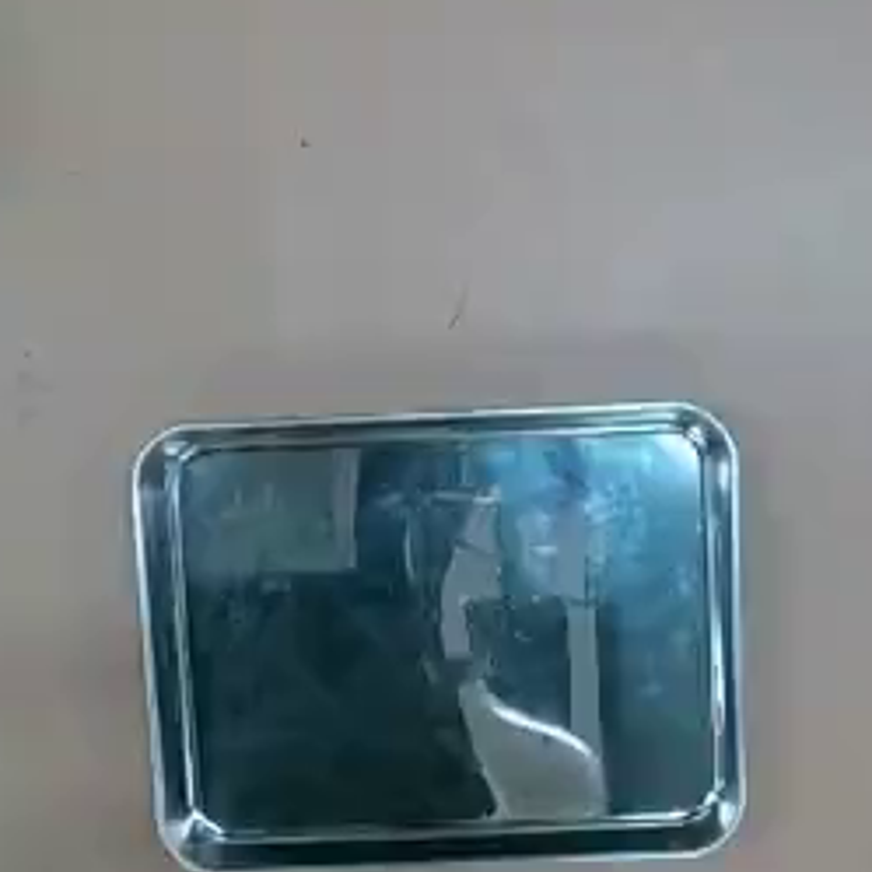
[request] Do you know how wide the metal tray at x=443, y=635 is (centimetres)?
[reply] ~26.8 centimetres
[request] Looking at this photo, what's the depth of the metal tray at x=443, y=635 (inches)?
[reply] ~24.2 inches
